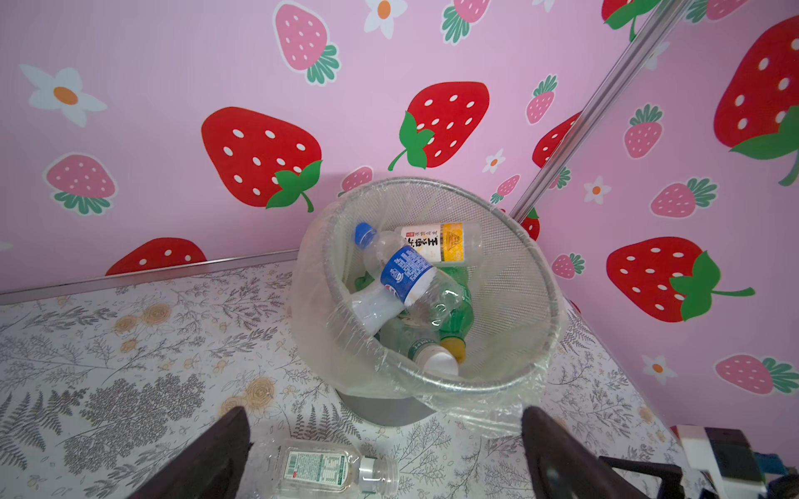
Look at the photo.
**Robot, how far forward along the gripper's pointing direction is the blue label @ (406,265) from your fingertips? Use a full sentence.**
The blue label @ (406,265) lies ahead of the gripper tips, along the gripper axis, by 9.0 in.

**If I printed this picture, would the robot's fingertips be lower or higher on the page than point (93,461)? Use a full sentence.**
The robot's fingertips are higher in the picture.

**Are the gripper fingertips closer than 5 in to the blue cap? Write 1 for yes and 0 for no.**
0

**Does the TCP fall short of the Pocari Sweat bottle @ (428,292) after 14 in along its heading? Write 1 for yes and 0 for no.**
0

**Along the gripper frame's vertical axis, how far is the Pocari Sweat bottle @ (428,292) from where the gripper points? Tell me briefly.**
It's 3.6 in down.

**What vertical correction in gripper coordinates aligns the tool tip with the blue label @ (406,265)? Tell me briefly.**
Move 2.5 in down.

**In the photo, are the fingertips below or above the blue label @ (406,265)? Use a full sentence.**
The fingertips appear below the blue label @ (406,265) in the photo.

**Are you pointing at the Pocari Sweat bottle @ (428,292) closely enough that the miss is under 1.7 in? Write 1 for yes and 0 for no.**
0

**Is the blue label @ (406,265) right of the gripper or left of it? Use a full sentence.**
The lateral correction needed for the blue label @ (406,265) is to the right.

